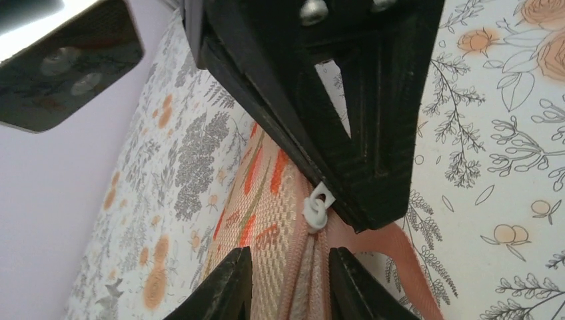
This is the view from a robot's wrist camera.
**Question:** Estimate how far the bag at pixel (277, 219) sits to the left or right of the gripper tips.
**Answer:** left by 0.4 cm

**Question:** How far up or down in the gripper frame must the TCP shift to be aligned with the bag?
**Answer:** up by 1.3 cm

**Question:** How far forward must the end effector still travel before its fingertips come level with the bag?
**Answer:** around 0.7 cm

